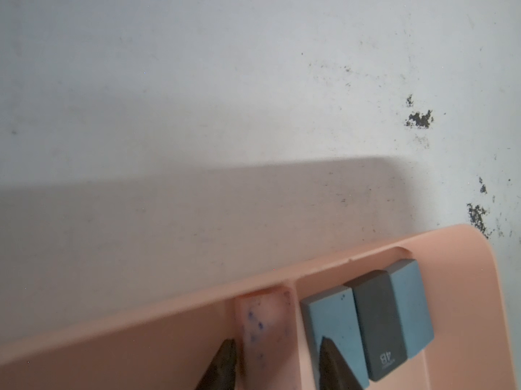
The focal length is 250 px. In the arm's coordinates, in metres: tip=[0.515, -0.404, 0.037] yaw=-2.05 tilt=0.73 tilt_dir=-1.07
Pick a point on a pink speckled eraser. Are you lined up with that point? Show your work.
Pink speckled eraser: at (269, 349)
Going straight down, the gripper lands at: (272, 347)
Gap right in the image ≈ -0.001 m
Gap up in the image ≈ 0.000 m
Image right, in the arm's axes = (cos(yaw), sin(yaw)) = (cos(-2.05), sin(-2.05)) = (-0.461, -0.887)
Image up, in the arm's axes = (-sin(yaw), cos(yaw)) = (0.887, -0.461)
Move = gap right · image right + gap up · image up = -0.001 · (-0.461, -0.887) + 0.000 · (0.887, -0.461) = (0.000, 0.001) m
Target = tip + move = (0.515, -0.404) + (0.000, 0.001) = (0.515, -0.403) m
Length of the move = √(0.000² + 0.001²) = 0.001 m
Lined up (within 0.02 m)? 0.001 < 0.02, so yes
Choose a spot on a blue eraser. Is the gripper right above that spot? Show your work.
Blue eraser: at (329, 323)
Going straight down, the gripper lands at: (272, 347)
Gap right in the image ≈ 0.028 m
Gap up in the image ≈ 0.005 m
Image right, in the arm's axes = (cos(yaw), sin(yaw)) = (cos(-2.05), sin(-2.05)) = (-0.461, -0.887)
Image up, in the arm's axes = (-sin(yaw), cos(yaw)) = (0.887, -0.461)
Move = gap right · image right + gap up · image up = 0.028 · (-0.461, -0.887) + 0.005 · (0.887, -0.461) = (-0.008, -0.027) m
Target = tip + move = (0.515, -0.404) + (-0.008, -0.027) = (0.507, -0.431) m
Length of the move = √((-0.008)² + (-0.027)²) = 0.028 m
Lined up (within 0.02 m)? 0.028 ≥ 0.02, so no
